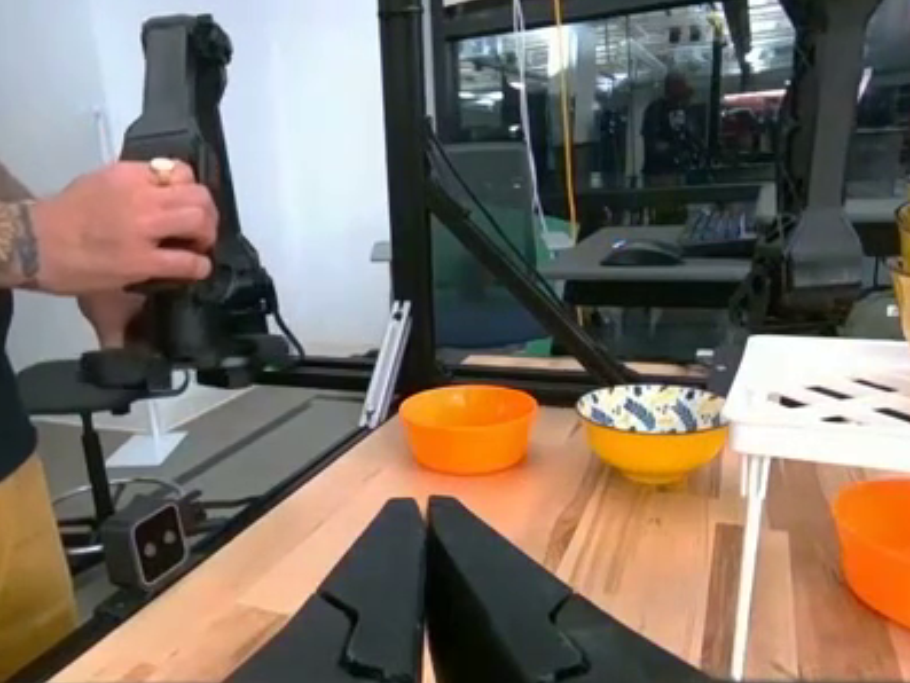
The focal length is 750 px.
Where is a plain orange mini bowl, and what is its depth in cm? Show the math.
Position in the image: (473, 432)
Opposite edges: (406, 429), (530, 429)
Size in the image = 530 - 406 = 124 px
Physical size ~ 10.4 cm
Distance from the camera = focal length * physical size / size in the image = 750 * 10.4 / 124 = 62.9 cm
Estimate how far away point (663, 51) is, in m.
3.150
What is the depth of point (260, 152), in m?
3.176
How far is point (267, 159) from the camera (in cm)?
317.8
